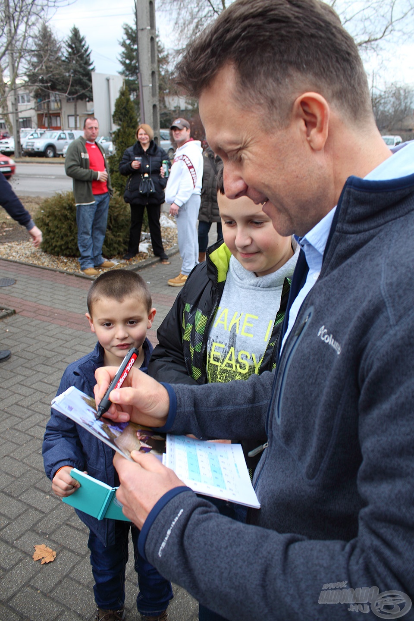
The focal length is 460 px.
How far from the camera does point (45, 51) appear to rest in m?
11.3

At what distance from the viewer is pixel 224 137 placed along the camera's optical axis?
1049 millimetres

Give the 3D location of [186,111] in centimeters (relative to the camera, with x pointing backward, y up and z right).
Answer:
(-4197, 1833, -189)

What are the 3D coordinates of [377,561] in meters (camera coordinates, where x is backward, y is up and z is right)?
(-0.72, -0.40, 0.27)

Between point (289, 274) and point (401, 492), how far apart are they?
1.23 metres

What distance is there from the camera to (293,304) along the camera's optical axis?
128cm

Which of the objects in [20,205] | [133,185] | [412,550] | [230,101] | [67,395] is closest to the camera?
[412,550]

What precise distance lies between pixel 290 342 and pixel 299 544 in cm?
41

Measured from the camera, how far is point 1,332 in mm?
5328

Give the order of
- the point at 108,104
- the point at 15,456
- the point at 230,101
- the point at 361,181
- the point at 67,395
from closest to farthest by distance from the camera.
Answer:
1. the point at 361,181
2. the point at 230,101
3. the point at 67,395
4. the point at 15,456
5. the point at 108,104

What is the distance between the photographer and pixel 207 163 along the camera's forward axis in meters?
7.50

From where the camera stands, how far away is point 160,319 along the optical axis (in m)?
5.82

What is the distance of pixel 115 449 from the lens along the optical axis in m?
1.26

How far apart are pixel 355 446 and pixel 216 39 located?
896 millimetres

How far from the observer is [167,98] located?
40812mm

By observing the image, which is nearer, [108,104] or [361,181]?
[361,181]

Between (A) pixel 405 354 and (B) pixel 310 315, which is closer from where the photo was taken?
(A) pixel 405 354

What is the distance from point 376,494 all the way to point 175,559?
1.39 feet

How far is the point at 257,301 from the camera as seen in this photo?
6.06 feet

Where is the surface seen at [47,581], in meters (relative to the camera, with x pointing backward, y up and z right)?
(-2.38, -1.42, -0.83)

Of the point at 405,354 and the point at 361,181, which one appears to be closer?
the point at 405,354

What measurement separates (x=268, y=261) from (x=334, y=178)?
0.91m

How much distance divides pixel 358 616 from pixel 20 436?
10.7 ft
